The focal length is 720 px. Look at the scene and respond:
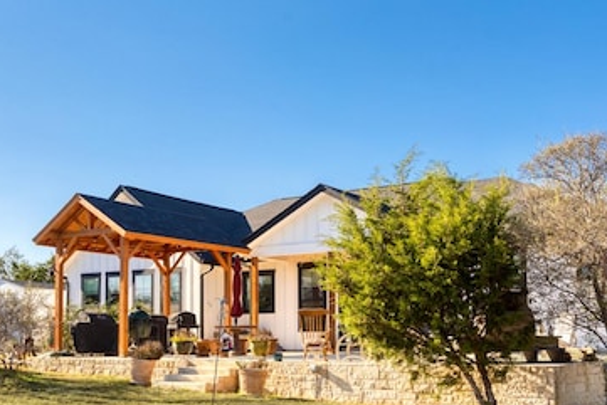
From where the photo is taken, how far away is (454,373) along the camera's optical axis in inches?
464

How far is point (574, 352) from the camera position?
46.2 feet

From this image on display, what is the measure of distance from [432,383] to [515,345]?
6.65ft

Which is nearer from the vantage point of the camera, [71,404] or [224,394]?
[71,404]

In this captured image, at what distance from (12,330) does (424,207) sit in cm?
907

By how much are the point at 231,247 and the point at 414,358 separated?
26.9 feet

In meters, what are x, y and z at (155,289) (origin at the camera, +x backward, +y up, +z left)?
(-24.35, -2.91, 4.90)

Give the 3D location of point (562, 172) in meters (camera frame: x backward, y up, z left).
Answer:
(-10.19, 0.43, -3.72)

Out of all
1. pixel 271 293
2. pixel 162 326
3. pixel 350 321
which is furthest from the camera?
pixel 271 293

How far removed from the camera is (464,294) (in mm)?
11197

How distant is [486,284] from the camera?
1107cm

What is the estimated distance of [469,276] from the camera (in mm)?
11098

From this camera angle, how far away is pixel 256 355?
15530 millimetres

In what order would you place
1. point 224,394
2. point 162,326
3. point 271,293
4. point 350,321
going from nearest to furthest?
point 350,321, point 224,394, point 162,326, point 271,293

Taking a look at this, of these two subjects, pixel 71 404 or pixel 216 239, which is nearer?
pixel 71 404

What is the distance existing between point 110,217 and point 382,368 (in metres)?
7.47

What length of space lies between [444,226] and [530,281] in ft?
5.13

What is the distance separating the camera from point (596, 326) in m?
10.9

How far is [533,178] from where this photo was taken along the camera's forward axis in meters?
10.6

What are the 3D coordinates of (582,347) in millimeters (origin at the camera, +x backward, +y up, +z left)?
(-15660, -3189, -6152)

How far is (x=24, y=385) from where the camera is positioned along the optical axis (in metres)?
14.0

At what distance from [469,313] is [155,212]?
33.4ft

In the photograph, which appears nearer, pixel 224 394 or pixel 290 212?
pixel 224 394
